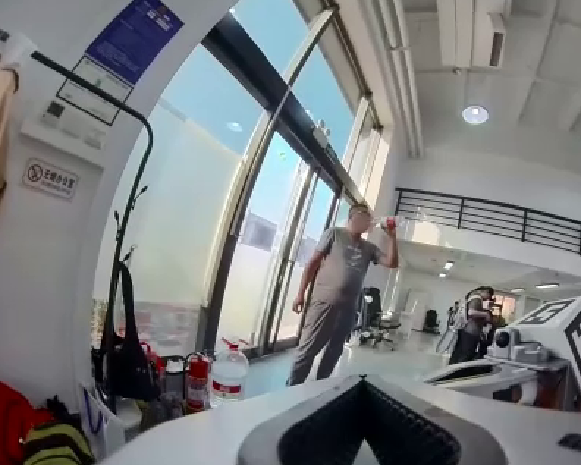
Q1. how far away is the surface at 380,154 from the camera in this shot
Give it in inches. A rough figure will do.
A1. Maybe 156in.

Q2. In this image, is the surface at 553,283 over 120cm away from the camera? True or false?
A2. True

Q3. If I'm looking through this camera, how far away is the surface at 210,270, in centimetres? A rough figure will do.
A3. Approximately 183cm.

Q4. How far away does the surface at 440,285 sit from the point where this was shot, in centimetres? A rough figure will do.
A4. Maybe 421cm.

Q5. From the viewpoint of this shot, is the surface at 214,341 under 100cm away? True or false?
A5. False

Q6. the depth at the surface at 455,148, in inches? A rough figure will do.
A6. Maybe 161in.

